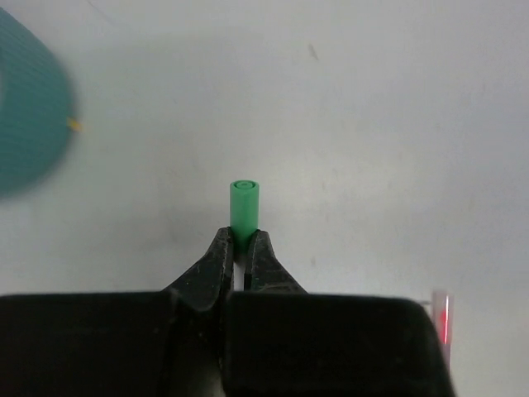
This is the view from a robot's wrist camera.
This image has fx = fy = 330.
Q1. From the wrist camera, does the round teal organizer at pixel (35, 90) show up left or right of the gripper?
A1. left

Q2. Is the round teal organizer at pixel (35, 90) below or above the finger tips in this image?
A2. above

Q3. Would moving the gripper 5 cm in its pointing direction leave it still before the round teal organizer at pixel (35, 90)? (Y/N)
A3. Y

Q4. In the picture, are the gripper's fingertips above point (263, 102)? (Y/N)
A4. N

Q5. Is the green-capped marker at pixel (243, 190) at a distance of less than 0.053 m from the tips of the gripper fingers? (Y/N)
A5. Y

